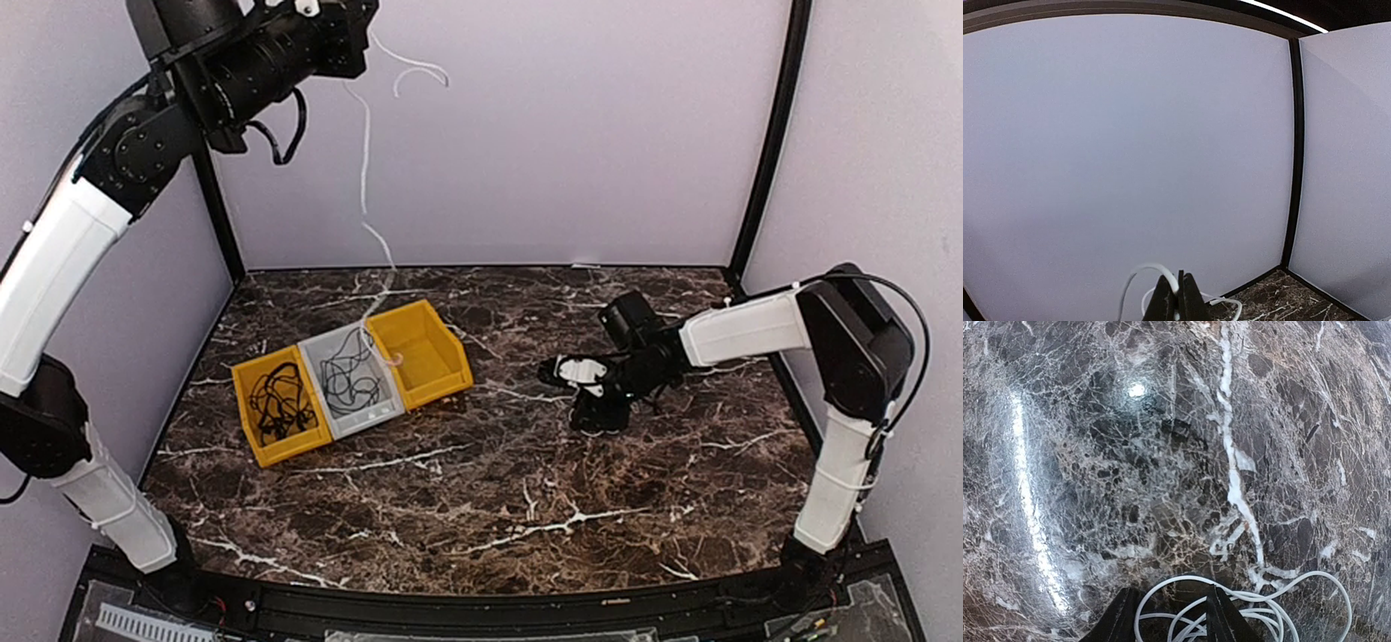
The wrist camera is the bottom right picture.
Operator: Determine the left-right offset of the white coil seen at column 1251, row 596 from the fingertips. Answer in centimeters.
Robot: 4.0 right
